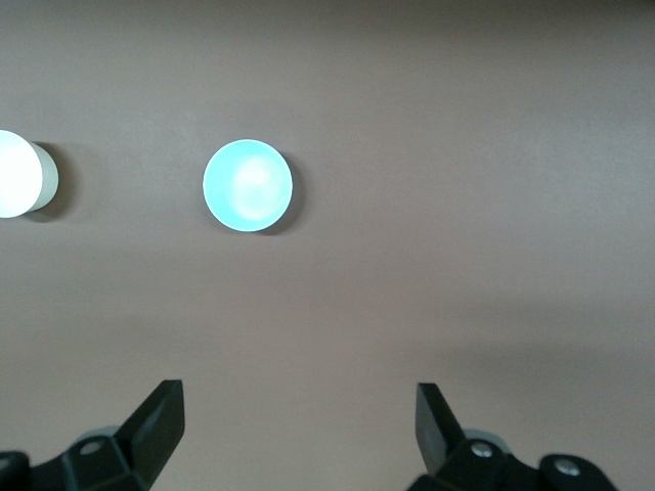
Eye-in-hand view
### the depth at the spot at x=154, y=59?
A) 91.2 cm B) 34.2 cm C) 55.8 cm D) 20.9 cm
C

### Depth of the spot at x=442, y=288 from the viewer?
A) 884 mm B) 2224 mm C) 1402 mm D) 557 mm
D

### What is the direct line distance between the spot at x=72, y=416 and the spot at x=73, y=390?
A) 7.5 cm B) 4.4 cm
B

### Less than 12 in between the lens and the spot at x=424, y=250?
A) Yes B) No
B

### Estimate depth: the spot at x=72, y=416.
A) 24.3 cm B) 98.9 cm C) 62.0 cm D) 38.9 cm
C

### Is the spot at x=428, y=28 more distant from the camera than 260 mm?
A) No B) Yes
B

